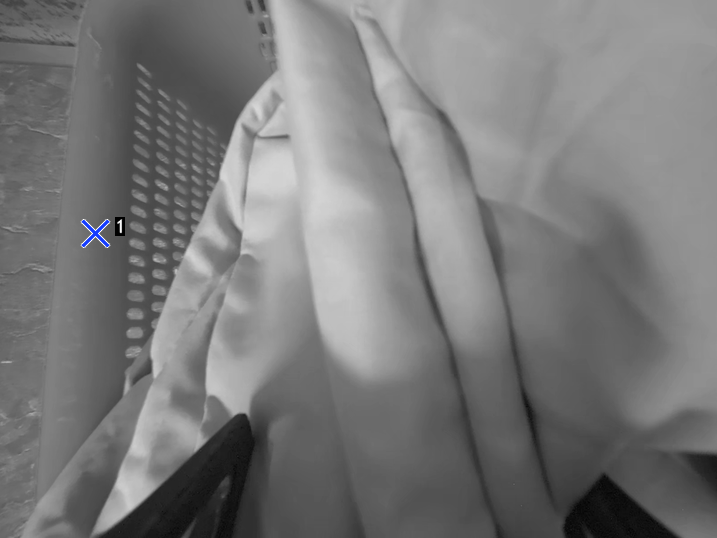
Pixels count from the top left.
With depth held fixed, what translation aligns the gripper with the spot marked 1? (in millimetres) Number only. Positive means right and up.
[-114, 41]
